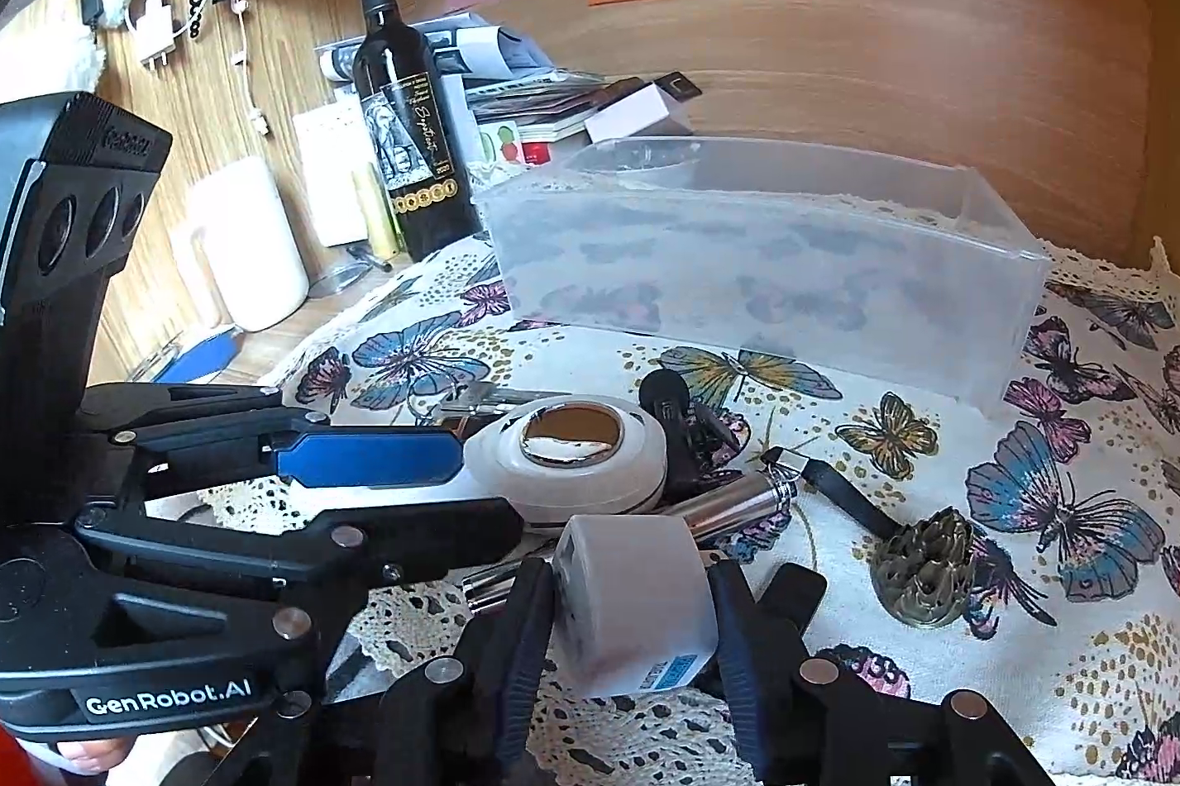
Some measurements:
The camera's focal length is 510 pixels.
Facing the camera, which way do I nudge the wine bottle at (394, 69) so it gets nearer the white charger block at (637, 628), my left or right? Left.
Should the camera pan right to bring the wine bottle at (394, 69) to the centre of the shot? No.
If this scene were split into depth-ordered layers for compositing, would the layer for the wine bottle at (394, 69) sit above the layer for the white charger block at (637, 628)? No.
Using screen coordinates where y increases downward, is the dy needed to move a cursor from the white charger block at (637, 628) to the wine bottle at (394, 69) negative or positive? Negative.
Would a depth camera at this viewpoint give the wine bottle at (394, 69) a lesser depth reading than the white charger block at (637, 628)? No.
